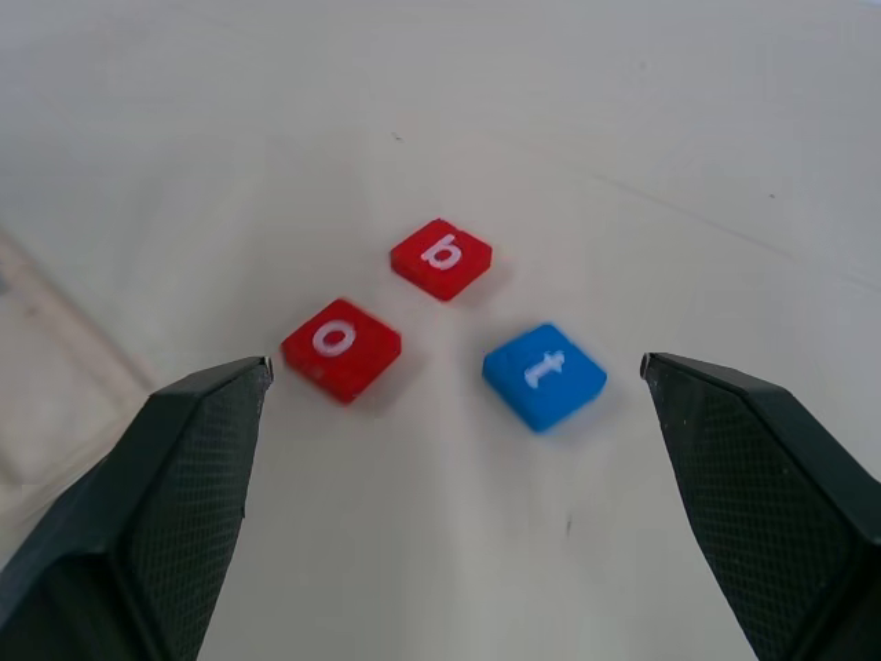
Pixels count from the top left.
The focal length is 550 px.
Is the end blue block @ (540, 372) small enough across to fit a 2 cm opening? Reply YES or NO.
NO

